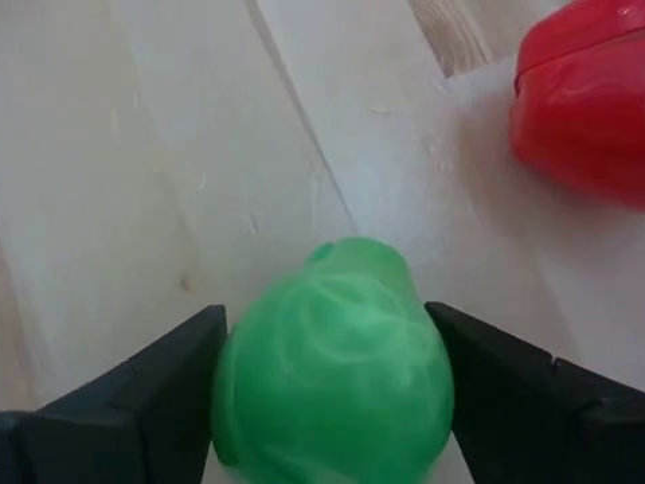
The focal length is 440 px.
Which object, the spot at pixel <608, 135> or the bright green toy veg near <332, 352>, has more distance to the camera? spot at pixel <608, 135>
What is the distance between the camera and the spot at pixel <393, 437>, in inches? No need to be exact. 3
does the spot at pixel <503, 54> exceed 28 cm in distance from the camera No.
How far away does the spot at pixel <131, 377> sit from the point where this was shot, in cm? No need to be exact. 7
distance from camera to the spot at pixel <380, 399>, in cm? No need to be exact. 7
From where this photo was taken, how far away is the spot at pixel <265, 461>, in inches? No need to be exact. 3
